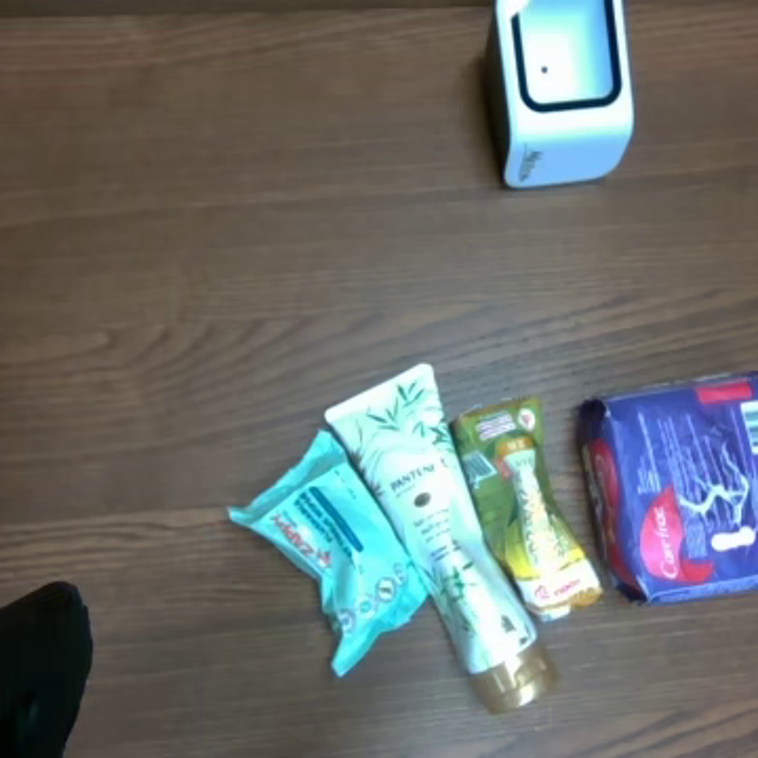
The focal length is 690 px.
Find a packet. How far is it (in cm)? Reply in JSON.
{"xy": [314, 514], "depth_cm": 41.8}
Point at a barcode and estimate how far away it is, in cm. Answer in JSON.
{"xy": [754, 409], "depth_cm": 43.2}
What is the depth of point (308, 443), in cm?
45.6
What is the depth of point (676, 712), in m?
0.44
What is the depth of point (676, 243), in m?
0.52
